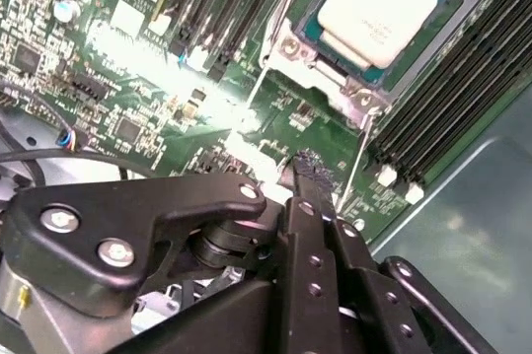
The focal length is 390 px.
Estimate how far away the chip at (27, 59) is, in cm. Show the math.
Actual span ≈ 1.2 cm
Endpoints: (15, 55), (38, 63)
Span in pixels = √((38 − 15)² + (63 − 55)²) = 24 px
Depth = focal length × actual span ÷ span in pixels = 390 × 1.2 ÷ 24 = 19.5 cm
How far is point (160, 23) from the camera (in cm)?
16.8
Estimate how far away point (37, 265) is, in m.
0.066
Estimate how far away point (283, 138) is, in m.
0.218
